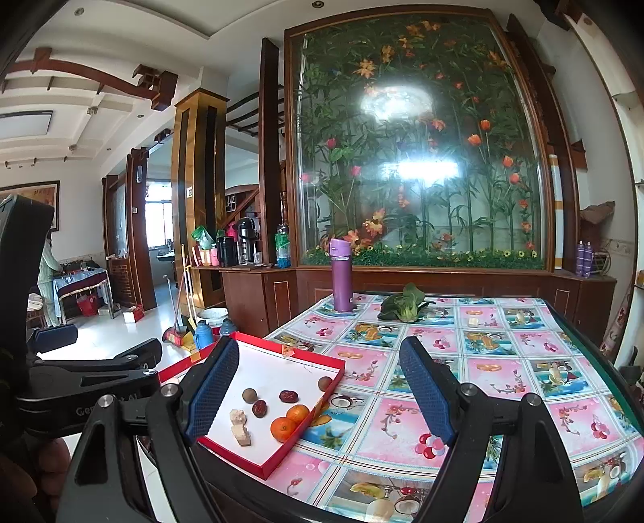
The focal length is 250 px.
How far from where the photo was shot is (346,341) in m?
0.563

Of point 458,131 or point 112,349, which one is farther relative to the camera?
point 112,349

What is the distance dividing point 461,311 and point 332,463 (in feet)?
1.969

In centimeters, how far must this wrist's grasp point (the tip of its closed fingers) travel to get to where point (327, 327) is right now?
53.4

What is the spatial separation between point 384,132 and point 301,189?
0.728m

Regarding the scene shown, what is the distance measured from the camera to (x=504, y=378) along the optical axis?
1.068 feet

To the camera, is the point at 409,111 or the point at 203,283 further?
the point at 203,283

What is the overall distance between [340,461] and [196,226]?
2271 mm

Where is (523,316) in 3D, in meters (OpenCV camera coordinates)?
(0.597, 0.131, 0.534)

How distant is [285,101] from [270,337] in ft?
5.931

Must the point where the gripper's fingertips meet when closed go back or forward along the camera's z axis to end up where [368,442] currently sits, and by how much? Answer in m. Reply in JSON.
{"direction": "forward", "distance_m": 0.128}

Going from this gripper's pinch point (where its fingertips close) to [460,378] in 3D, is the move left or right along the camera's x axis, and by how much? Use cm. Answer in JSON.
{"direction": "right", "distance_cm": 25.0}

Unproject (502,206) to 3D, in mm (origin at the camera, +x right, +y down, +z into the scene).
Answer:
(1182, -423, 1243)

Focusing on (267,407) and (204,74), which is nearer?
(267,407)

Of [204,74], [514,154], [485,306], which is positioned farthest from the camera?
[204,74]

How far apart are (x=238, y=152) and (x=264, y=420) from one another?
18.129 feet

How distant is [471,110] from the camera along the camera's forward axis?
115.7cm

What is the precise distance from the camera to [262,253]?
1904mm

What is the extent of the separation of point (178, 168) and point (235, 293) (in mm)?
1444

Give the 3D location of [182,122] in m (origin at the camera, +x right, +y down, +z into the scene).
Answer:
(-1.434, -1.562, 1.958)

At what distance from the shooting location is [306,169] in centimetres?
170.1

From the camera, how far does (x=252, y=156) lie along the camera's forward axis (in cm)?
511.7

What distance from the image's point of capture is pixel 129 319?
258.3 cm

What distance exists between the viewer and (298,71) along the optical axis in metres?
1.524

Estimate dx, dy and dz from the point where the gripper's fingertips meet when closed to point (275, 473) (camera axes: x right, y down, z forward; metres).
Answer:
(-0.051, 0.194, 0.082)

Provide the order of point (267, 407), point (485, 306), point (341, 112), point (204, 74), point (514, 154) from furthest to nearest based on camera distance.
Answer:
point (204, 74), point (341, 112), point (514, 154), point (485, 306), point (267, 407)

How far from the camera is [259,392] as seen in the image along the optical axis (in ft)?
1.190
